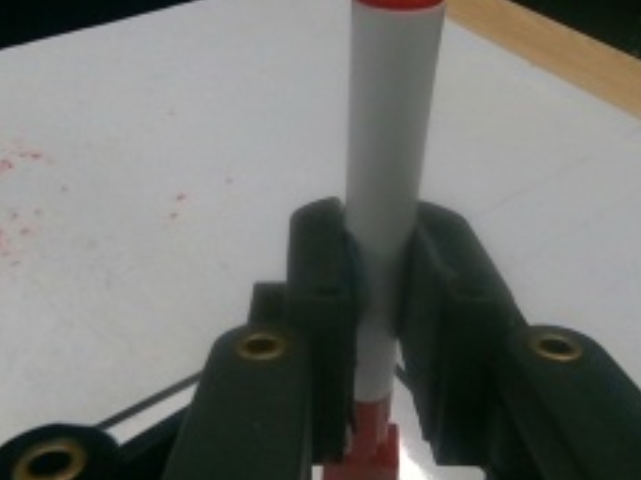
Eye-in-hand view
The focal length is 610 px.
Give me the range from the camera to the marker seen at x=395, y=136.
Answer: 0.082 m
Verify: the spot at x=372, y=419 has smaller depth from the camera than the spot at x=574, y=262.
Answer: Yes
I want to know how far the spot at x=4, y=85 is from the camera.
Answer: 0.341 m
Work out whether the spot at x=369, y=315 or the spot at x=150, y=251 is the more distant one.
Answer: The spot at x=150, y=251
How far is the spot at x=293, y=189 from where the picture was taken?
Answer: 0.278 m
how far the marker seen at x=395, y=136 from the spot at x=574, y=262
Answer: 0.191 m
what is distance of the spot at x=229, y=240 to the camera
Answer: 0.253 m
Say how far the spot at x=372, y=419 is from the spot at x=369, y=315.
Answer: 0.021 m
